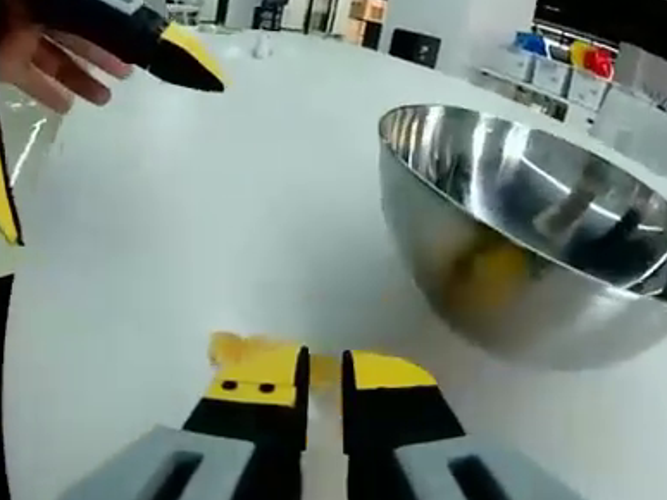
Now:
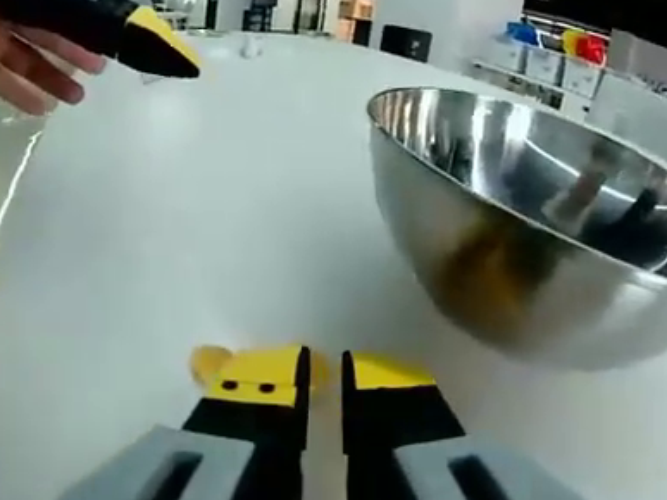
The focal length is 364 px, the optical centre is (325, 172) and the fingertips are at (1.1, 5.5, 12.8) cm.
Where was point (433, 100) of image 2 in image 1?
[438, 118]
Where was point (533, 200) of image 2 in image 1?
[525, 214]
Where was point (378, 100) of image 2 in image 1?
[387, 119]
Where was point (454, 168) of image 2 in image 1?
[454, 181]
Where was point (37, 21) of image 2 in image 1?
[71, 28]
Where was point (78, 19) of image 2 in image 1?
[112, 30]
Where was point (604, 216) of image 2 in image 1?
[590, 232]
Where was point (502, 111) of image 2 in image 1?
[502, 129]
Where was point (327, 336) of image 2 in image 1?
[329, 334]
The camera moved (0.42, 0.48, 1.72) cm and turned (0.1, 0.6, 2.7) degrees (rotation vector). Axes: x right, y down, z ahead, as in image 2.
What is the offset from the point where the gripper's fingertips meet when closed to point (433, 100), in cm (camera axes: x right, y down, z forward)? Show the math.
In image 1: (438, 118)
Lens distortion: small
Corrected for the turn = (438, 118) rotated by (-0.1, -0.6, -2.7) degrees = (431, 114)
Disparity in y = 114 − 100 = 14 px
Pixels from centre = 114 − 172 = -58 px
Depth = (focal length × move down − pixels from centre × move ahead) ÷ disparity = (364 × 0.48 − (-58) × 1.72) ÷ 14 = (174.72 − (-99.76)) ÷ 14 = 274.48 ÷ 14 = 19.6 cm
Right of the camera ≈ 6.1 cm
Down from the camera ≈ -4.1 cm
From the fingertips = (right, down, depth) − fingertips = (6.1, -4.1, 19.6) − (1.1, 5.5, 12.8) = (5.0, -9.6, 6.8) cm
If I closed now, would that point be between the fingertips? no
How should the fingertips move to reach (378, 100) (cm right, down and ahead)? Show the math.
In image 1: (387, 119)
Lens distortion: small
Corrected for the turn = (387, 119) rotated by (-0.1, -0.6, -2.7) degrees = (381, 117)
Disparity in y = 117 − 100 = 17 px
Pixels from centre = 117 − 172 = -55 px
Depth = (focal length × move down − pixels from centre × move ahead) ÷ disparity = (364 × 0.48 − (-55) × 1.72) ÷ 17 = (174.72 − (-94.6)) ÷ 17 = 269.32 ÷ 17 = 15.8 cm
Right of the camera = (x − centre x) × depth ÷ focal length = (378 − 325) × 15.8 ÷ 364 = 2.3 cm
Down from the camera = (y − centre y) × depth ÷ focal length = (100 − 172) × 15.8 ÷ 364 = -3.1 cm
From the fingertips = (right, down, depth) − fingertips = (2.3, -3.1, 15.8) − (1.1, 5.5, 12.8) = (1.2, -8.6, 3.0) cm
If I closed now, would that point be between the fingertips? no
